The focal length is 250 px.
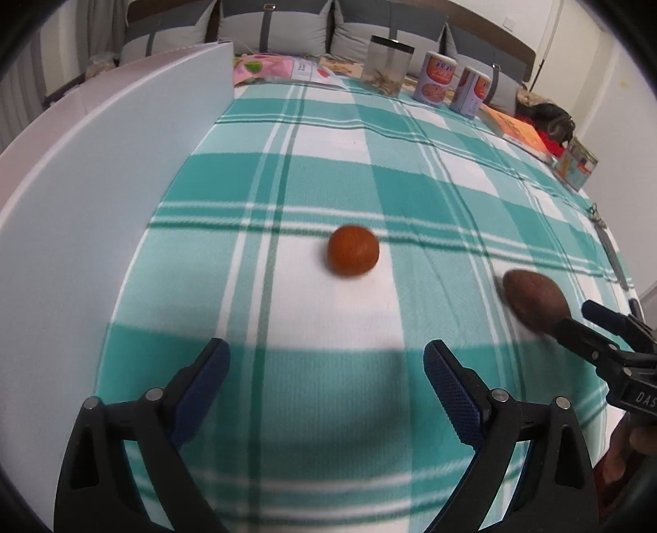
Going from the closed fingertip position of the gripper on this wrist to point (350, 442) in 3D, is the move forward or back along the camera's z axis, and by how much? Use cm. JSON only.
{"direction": "back", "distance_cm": 2.7}

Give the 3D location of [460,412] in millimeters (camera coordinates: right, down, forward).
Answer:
(48, 50, 71)

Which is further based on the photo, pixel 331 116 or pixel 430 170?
pixel 331 116

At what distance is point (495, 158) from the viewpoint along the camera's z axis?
0.318 m

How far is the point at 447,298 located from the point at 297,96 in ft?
1.156

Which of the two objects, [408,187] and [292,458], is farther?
[408,187]

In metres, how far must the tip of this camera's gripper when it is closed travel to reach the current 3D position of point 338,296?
0.028

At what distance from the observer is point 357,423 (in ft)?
0.358

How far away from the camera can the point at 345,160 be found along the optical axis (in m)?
0.226

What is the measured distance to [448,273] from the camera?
0.168 m

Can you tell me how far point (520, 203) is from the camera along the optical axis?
0.827ft

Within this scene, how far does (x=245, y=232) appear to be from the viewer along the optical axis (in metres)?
0.164

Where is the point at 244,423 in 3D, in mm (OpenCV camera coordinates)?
(-39, 74, 102)

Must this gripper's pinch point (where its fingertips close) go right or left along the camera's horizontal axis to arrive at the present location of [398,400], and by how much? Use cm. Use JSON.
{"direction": "right", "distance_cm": 3.9}

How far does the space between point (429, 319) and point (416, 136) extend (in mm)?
258

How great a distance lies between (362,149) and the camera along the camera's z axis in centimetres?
24.4

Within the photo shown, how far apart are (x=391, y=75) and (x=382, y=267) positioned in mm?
424

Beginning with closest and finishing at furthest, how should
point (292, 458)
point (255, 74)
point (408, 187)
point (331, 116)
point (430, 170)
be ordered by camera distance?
point (292, 458) → point (408, 187) → point (430, 170) → point (331, 116) → point (255, 74)

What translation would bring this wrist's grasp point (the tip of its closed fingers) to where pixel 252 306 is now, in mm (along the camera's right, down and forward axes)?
(-40, -15, 6)

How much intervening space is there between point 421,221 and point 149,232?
0.213m

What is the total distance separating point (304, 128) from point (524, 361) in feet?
1.017

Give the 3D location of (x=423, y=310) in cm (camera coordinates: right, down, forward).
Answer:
(6.1, 2.5, 14.8)

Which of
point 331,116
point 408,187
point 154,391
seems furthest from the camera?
point 331,116

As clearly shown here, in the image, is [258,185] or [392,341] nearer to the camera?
[392,341]

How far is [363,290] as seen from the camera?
0.152m

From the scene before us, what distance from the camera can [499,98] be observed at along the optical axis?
0.893 m

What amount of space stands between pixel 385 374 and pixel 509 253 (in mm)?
173
